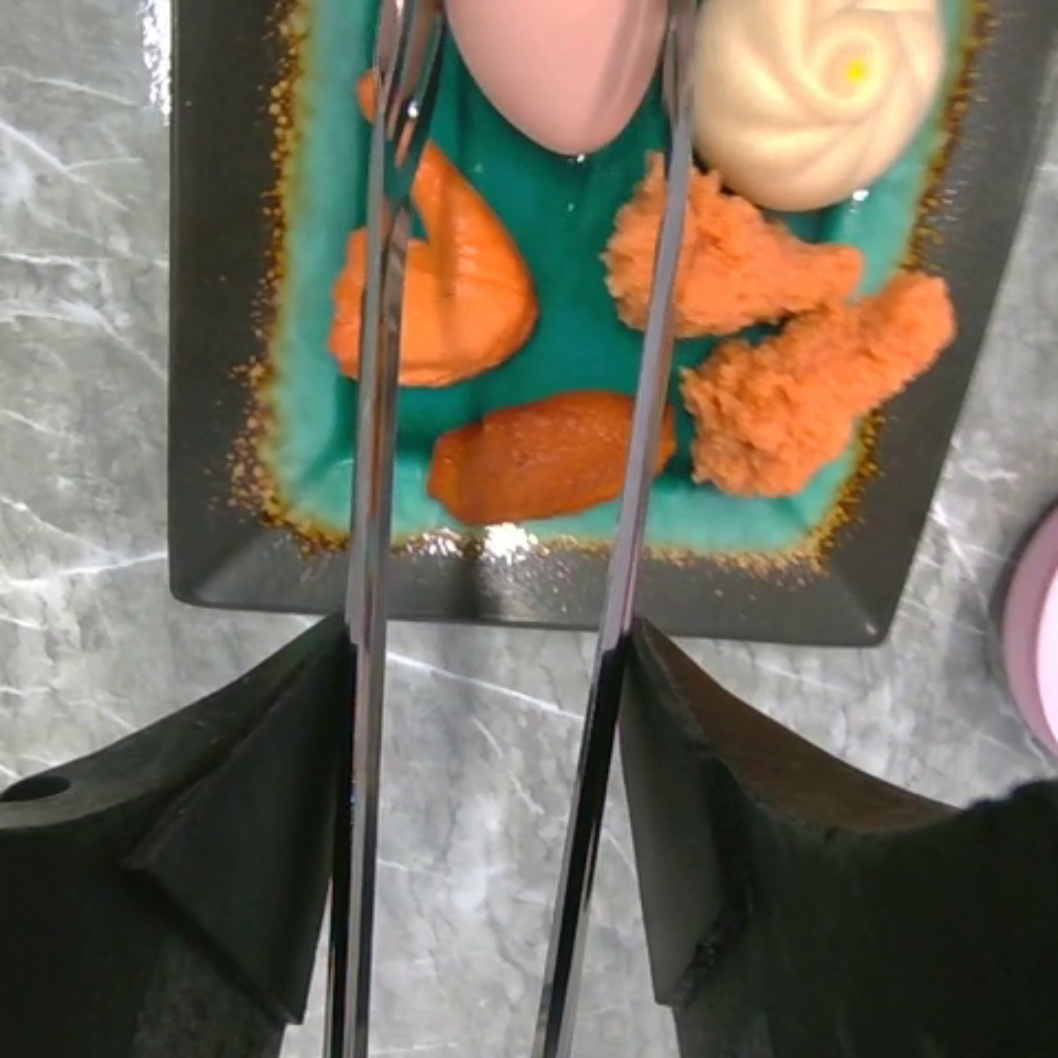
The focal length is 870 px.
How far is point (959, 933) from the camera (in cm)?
3.7
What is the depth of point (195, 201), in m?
0.199
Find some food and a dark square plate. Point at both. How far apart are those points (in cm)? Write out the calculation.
Food: at (816, 89), depth ~ 18.2 cm
Dark square plate: at (239, 560), depth ~ 23.0 cm
Offset in the image plane ~ 17.1 cm
Depth offset = 23.0 - 18.2 = 4.8 cm
Straight-line distance = sqrt(offset in the image plane**2 + depth offset**2) = sqrt(17.1**2 + 4.8**2) = 17.8 cm
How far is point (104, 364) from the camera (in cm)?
23.0
